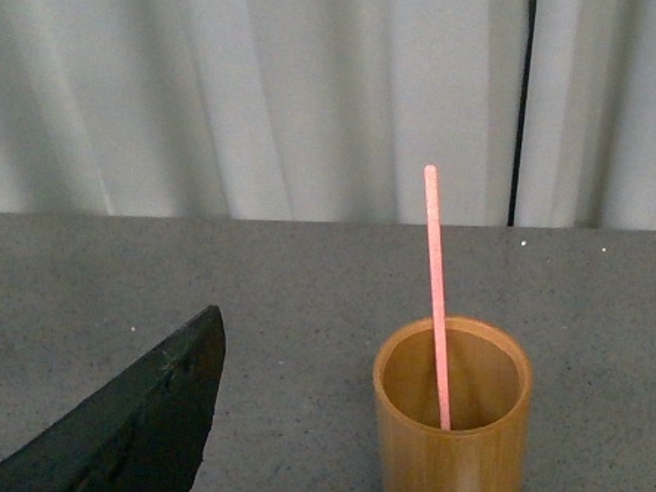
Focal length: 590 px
the smooth bamboo-like cylindrical holder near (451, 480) fingertip range ... 21cm
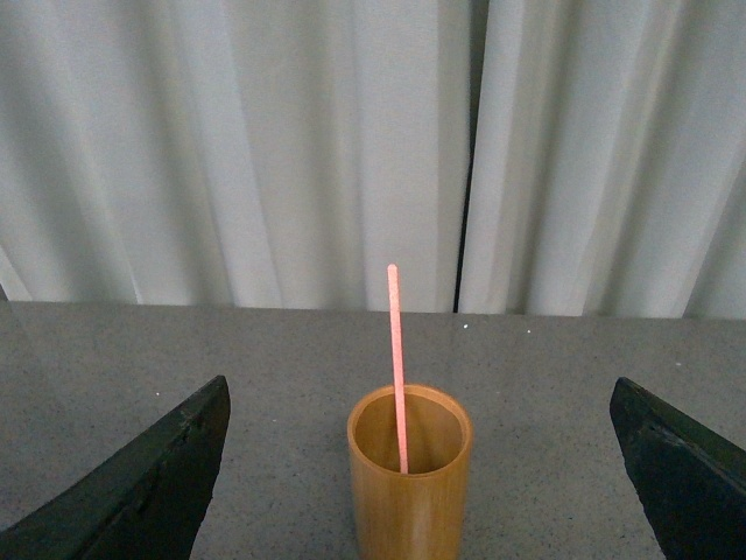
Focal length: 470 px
the smooth bamboo-like cylindrical holder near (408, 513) fingertip range ... 21cm
